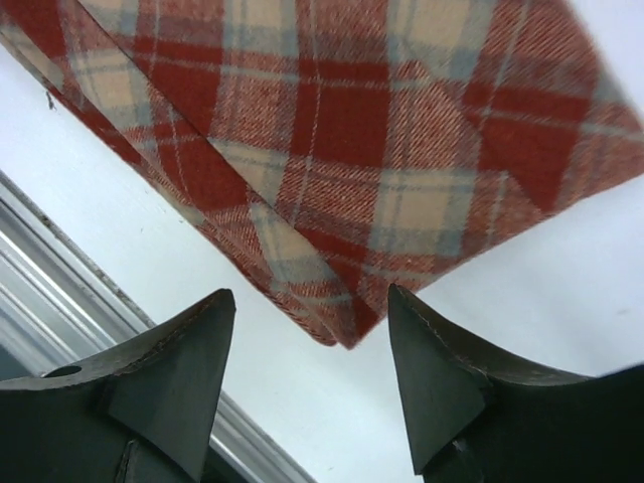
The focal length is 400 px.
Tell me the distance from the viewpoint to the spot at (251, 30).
Approx. 20.3 centimetres.

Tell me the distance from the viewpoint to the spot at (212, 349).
Approx. 11.9 centimetres.

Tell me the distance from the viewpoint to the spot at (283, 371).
Approx. 28.4 centimetres.

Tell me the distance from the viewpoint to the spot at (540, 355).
Approx. 24.3 centimetres.

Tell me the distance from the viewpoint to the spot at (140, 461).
Approx. 7.4 centimetres.

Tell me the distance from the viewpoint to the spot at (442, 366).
Approx. 8.1 centimetres.

